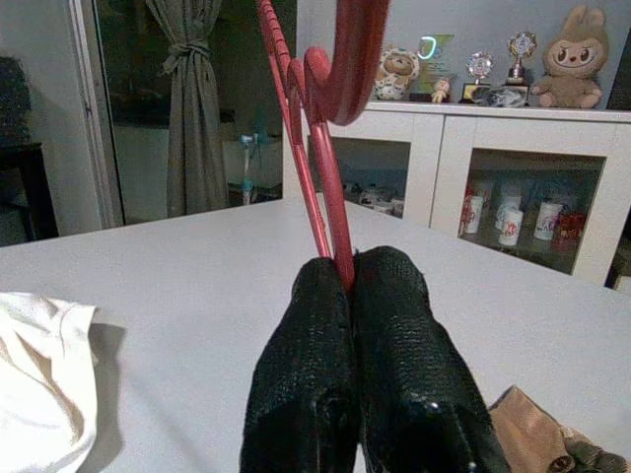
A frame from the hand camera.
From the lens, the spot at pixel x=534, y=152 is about 34.0 inches away.
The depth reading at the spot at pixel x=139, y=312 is 15.5 inches.
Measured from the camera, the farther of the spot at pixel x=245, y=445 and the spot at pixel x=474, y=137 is the spot at pixel x=474, y=137.
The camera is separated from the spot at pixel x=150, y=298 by 16.7 inches.
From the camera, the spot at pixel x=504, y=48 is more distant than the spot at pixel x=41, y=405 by 33.9 inches.
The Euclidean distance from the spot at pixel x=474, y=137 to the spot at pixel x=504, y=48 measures 16.4 inches.
